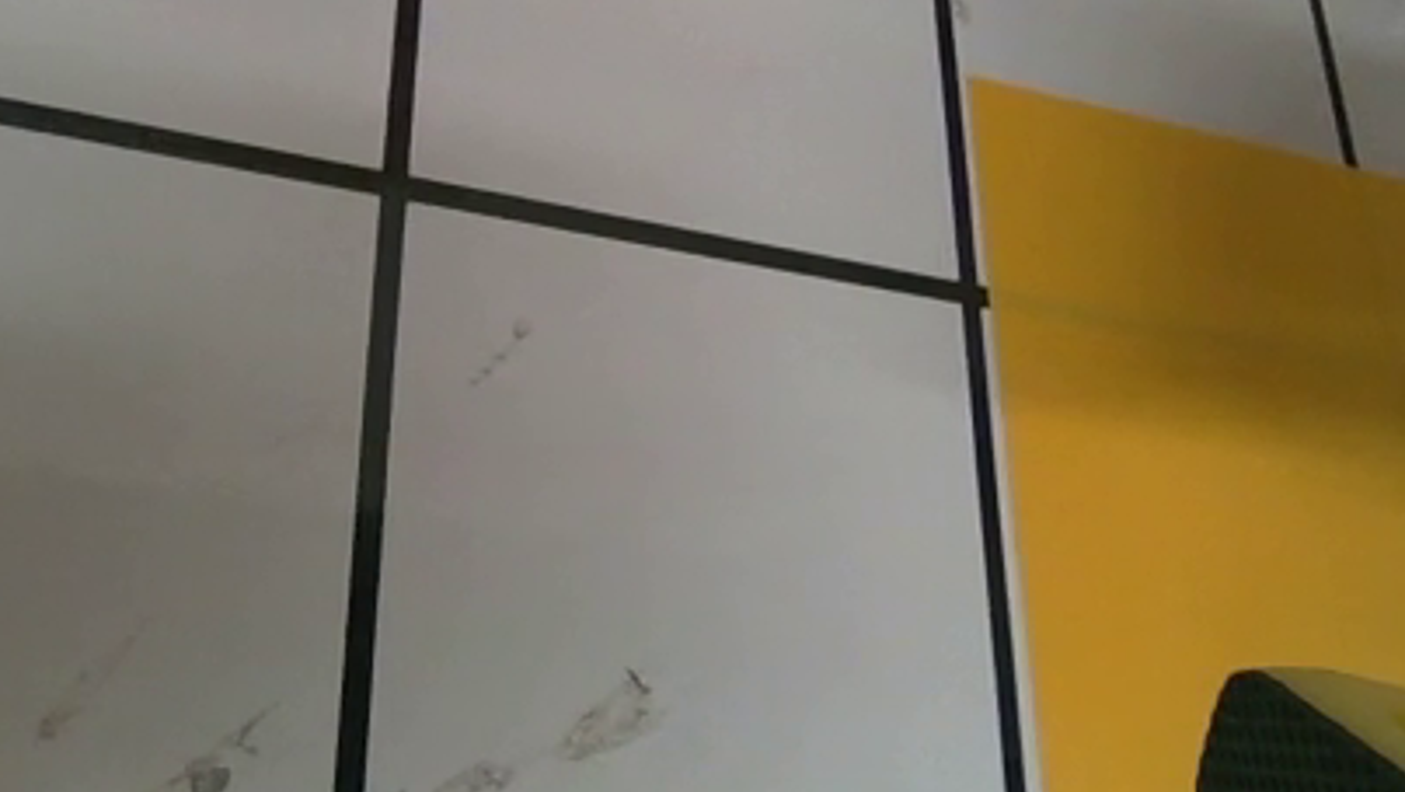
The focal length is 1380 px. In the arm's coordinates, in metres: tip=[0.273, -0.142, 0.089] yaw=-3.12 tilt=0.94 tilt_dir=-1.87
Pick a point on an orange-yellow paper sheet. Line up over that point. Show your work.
Orange-yellow paper sheet: pixel (1249, 340)
Where the gripper would land: (265, 769)
Error right in the image ~ 0.175 m
Error up in the image ~ 0.075 m
Image right, in the arm's axes = (cos(yaw), sin(yaw)) = (cos(-3.12), sin(-3.12)) = (-1.000, -0.022)
Image up, in the arm's axes = (-sin(yaw), cos(yaw)) = (0.022, -1.000)
Move = error right * image right + error up * image up = 0.175 * (-1.000, -0.022) + 0.075 * (0.022, -1.000) = (-0.173, -0.079) m
Target = tip + move = (0.273, -0.142) + (-0.173, -0.079) = (0.100, -0.221) m
Distance to move = sqrt((-0.173)**2 + (-0.079)**2) = 0.190 m
Lined up before moving (within 0.02 m)? 0.190 >= 0.02, so no
